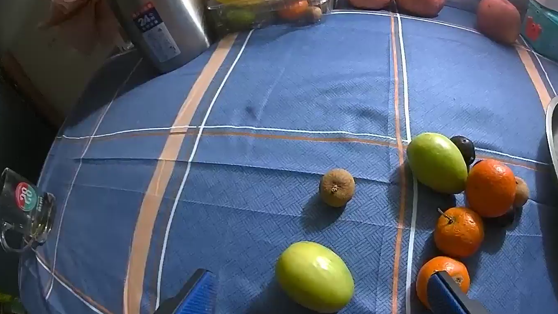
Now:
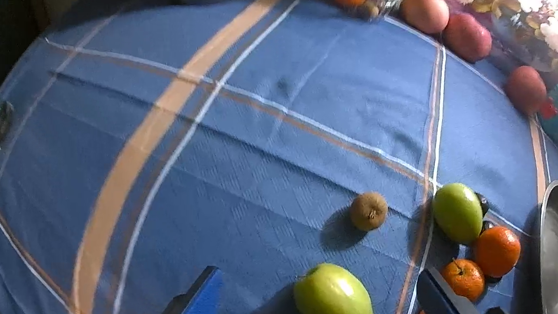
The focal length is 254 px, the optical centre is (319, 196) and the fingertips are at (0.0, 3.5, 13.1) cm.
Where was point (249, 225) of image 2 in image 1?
[241, 227]
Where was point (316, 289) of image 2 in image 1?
[286, 266]
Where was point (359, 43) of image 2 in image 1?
[311, 45]
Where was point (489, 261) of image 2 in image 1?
[480, 202]
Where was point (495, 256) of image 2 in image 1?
[485, 195]
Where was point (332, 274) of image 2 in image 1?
[299, 250]
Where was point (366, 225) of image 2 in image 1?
[336, 200]
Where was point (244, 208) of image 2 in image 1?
[235, 215]
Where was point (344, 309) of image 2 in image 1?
[314, 279]
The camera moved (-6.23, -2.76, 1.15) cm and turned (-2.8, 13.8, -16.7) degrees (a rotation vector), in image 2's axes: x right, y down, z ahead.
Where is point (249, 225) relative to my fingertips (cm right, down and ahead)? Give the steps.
Same point in image 1: (241, 227)
Lens distortion: small
Corrected for the turn = (241, 227) rotated by (2.8, -13.8, 16.7) degrees = (164, 182)
Disparity in x = 164 - 249 = -85 px
Pixels from centre = 164 - 319 = -155 px
Depth = (focal length · move right - pixels from centre · move ahead) / disparity = (254 · (-6.23) - (-155) · 1.15) / (-85) = (-1582.42 - (-178.25)) / (-85) = -1404.17 / (-85) = 16.5 cm
Right of the camera ≈ -4.7 cm
Down from the camera ≈ 2.0 cm
From the fingertips = (right, down, depth) - fingertips = (-4.7, 2.0, 16.5) - (0.0, 3.5, 13.1) = (-4.7, -1.5, 3.4) cm
Between the fingers? no
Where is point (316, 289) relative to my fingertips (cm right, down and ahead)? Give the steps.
Same point in image 1: (286, 266)
Lens distortion: small
Corrected for the turn = (286, 266) rotated by (2.8, -13.8, 16.7) degrees = (203, 235)
Disparity in x = 203 - 316 = -113 px
Pixels from centre = 203 - 319 = -116 px
Depth = (focal length · move right - pixels from centre · move ahead) / disparity = (254 · (-6.23) - (-116) · 1.15) / (-113) = (-1582.42 - (-133.4)) / (-113) = -1449.02 / (-113) = 12.8 cm
Right of the camera ≈ -0.1 cm
Down from the camera ≈ 5.0 cm
From the fingertips = (right, down, depth) - fingertips = (-0.1, 5.0, 12.8) - (0.0, 3.5, 13.1) = (-0.1, 1.5, -0.3) cm
Between the fingers? maybe
